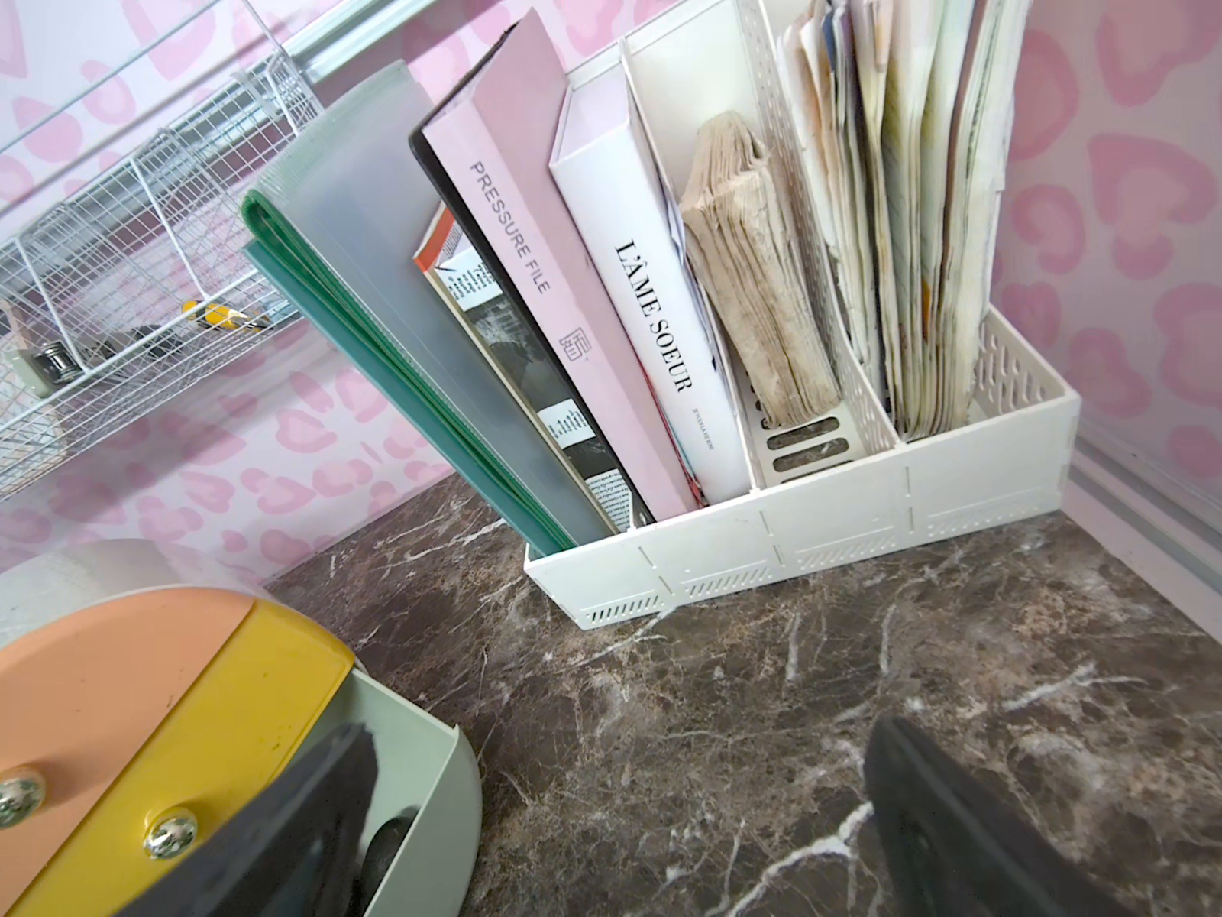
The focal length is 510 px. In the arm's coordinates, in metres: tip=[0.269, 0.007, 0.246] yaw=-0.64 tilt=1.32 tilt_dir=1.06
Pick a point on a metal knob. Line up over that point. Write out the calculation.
Metal knob: at (172, 832)
Spot straight below the gripper: below the image
Gap right in the image ≈ -0.310 m
Gap up in the image ≈ 0.037 m
Image right, in the arm's axes = (cos(yaw), sin(yaw)) = (cos(-0.64), sin(-0.64)) = (0.802, -0.597)
Image up, in the arm's axes = (-sin(yaw), cos(yaw)) = (0.597, 0.802)
Move = gap right × image right + gap up × image up = -0.310 × (0.802, -0.597) + 0.037 × (0.597, 0.802) = (-0.227, 0.215) m
Target = tip + move = (0.269, 0.007) + (-0.227, 0.215) = (0.042, 0.222) m
Distance to move = √((-0.227)² + 0.215²) = 0.313 m
Already lined up (within 0.02 m)? 0.313 ≥ 0.02, so no
